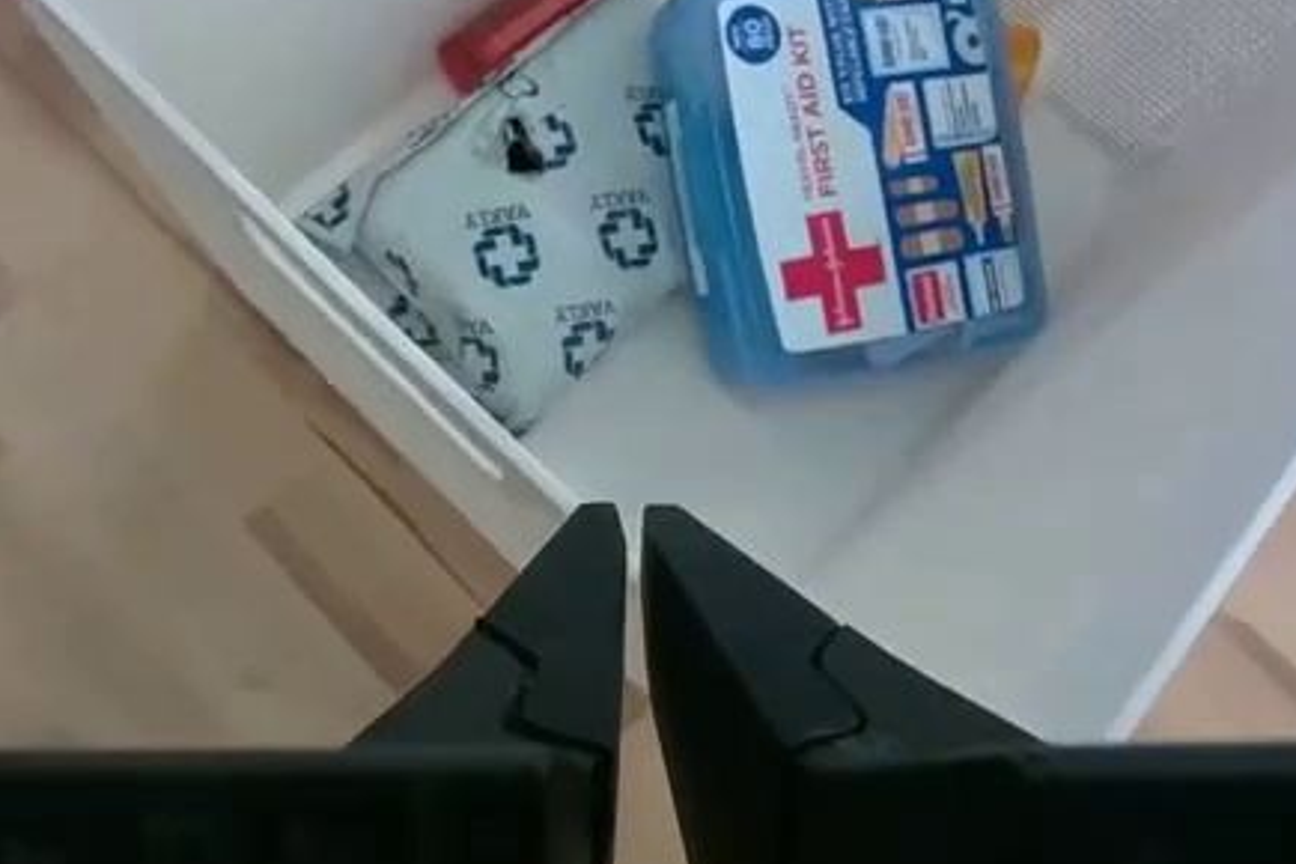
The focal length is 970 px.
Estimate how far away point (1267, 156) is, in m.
0.33
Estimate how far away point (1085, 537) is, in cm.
22.2
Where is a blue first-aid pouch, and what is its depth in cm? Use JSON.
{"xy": [865, 159], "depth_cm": 35.9}
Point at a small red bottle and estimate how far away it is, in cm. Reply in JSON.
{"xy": [528, 16], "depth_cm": 40.1}
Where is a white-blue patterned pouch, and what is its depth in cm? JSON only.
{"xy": [504, 248], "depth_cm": 36.0}
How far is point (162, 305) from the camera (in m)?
0.39
